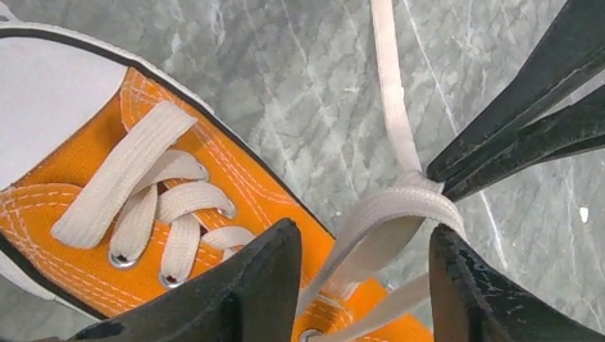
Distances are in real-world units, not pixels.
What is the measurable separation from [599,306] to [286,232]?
29.5 centimetres

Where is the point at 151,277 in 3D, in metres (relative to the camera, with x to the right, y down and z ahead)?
(-0.048, 0.035, 0.191)

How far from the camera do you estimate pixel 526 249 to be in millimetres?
319

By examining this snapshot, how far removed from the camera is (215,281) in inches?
4.13

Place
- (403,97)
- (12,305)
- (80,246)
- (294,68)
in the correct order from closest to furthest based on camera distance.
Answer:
(80,246), (12,305), (294,68), (403,97)

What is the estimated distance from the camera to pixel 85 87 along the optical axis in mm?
193

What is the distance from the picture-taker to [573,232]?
338 millimetres

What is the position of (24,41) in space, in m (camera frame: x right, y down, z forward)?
(-0.087, -0.041, 0.189)

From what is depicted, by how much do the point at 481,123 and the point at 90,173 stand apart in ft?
0.405

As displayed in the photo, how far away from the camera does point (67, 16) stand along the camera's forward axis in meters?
0.234

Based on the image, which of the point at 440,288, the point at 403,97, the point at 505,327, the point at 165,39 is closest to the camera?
the point at 505,327

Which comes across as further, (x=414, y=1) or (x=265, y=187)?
(x=414, y=1)

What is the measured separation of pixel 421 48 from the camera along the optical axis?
30.6 cm

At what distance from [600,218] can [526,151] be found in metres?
0.271

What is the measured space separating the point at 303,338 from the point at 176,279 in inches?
1.87

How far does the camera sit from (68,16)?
0.235 meters

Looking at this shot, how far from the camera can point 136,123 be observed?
197 mm

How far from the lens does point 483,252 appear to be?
1.004ft

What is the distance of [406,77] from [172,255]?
16.9 cm

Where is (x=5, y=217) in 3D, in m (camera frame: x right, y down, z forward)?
(-0.088, 0.014, 0.181)

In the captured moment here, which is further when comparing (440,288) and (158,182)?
(158,182)

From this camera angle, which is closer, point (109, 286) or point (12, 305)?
point (109, 286)
